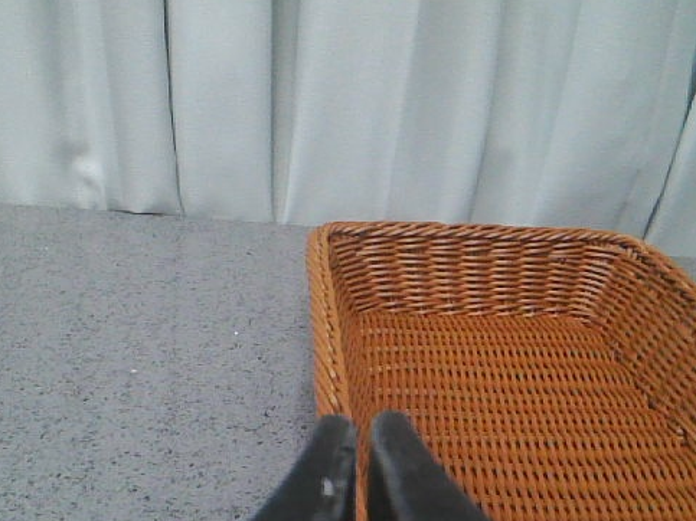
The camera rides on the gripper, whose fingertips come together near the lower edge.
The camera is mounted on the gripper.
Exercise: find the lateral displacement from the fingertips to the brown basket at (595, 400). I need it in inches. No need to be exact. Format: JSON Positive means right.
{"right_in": 6}
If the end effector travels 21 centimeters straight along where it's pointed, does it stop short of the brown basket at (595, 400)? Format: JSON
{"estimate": true}
